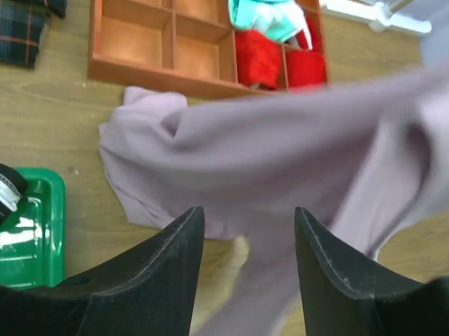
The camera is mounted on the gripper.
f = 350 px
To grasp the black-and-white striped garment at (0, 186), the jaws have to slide left.
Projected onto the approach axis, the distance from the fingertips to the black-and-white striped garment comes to 0.09 m.
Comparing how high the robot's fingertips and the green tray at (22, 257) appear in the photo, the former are higher.
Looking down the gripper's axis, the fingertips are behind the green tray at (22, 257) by 0.07 m.
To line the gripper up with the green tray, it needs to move 0.22 m left.
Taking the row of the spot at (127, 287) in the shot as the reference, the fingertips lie above it.
